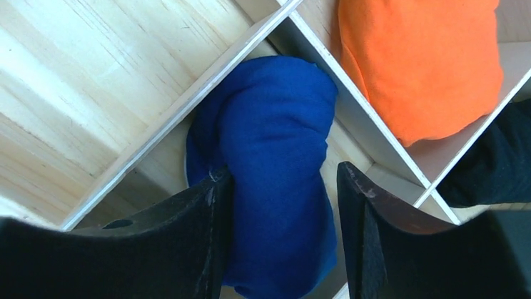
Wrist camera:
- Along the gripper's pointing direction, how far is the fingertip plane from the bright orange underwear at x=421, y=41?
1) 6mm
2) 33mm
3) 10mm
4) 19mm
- 2)
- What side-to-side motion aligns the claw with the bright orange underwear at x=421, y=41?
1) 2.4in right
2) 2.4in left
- 1)
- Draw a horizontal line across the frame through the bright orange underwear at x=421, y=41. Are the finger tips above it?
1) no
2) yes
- 1)
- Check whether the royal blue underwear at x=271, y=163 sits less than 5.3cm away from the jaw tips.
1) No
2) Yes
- 2)
